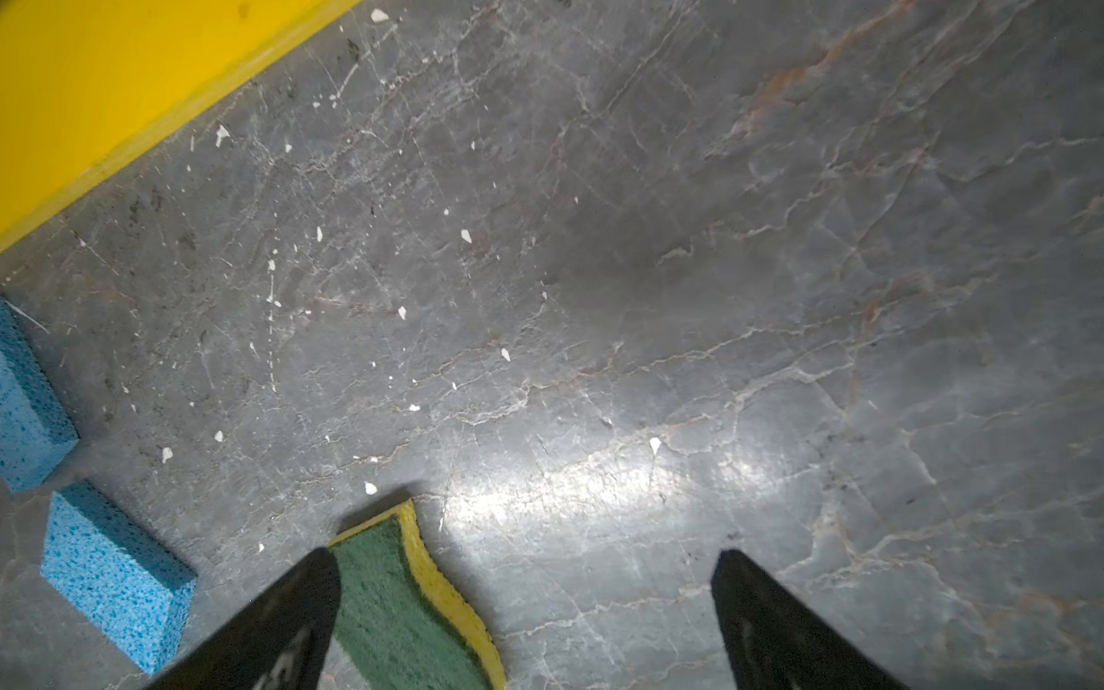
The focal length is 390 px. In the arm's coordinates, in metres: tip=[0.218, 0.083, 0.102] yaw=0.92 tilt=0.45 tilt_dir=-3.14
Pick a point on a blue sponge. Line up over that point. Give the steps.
Blue sponge: at (109, 568)
Going straight down, the gripper lands at: (578, 434)
Error right in the image ~ -0.324 m
Error up in the image ~ -0.116 m
Image right, in the arm's axes = (cos(yaw), sin(yaw)) = (cos(0.92), sin(0.92)) = (0.606, 0.796)
Image up, in the arm's axes = (-sin(yaw), cos(yaw)) = (-0.796, 0.606)
Move = error right * image right + error up * image up = -0.324 * (0.606, 0.796) + (-0.116) * (-0.796, 0.606) = (-0.104, -0.328) m
Goal = tip + move = (0.218, 0.083) + (-0.104, -0.328) = (0.114, -0.245) m
Length of the move = sqrt((-0.104)**2 + (-0.328)**2) = 0.344 m
Lined up to begin with (within 0.02 m)? 0.344 >= 0.02, so no
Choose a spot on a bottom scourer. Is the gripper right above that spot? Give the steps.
Bottom scourer: at (411, 636)
Going straight down, the gripper lands at: (578, 434)
Error right in the image ~ -0.079 m
Error up in the image ~ -0.099 m
Image right, in the arm's axes = (cos(yaw), sin(yaw)) = (cos(0.92), sin(0.92)) = (0.606, 0.796)
Image up, in the arm's axes = (-sin(yaw), cos(yaw)) = (-0.796, 0.606)
Move = error right * image right + error up * image up = -0.079 * (0.606, 0.796) + (-0.099) * (-0.796, 0.606) = (0.031, -0.123) m
Goal = tip + move = (0.218, 0.083) + (0.031, -0.123) = (0.249, -0.040) m
Length of the move = sqrt(0.031**2 + (-0.123)**2) = 0.127 m
Lined up (within 0.02 m)? 0.127 >= 0.02, so no
